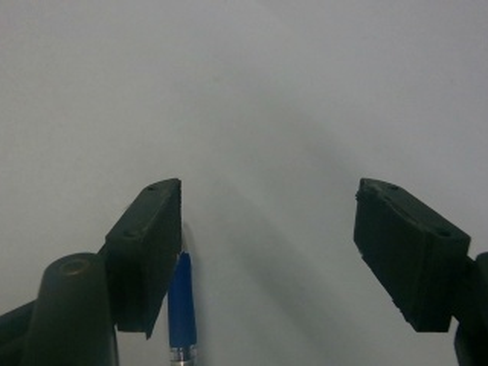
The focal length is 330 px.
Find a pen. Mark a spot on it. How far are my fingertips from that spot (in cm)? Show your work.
Where the fingertips would meet: at (265, 201), depth ≈ 11.2 cm
Pen: at (179, 293), depth ≈ 14.9 cm
Forward = object depth - fingertip depth = 14.9 - 11.2 = 3.7 cm
Right of the fingertips ≈ -3.6 cm
Down from the fingertips ≈ 4.3 cm
Total distance = √(forward² + right² + down²) = √(3.7² + (-3.6)² + 4.3²) = 6.7 cm
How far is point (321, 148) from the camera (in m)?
0.172
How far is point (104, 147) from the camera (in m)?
0.170
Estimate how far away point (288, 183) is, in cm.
16.6
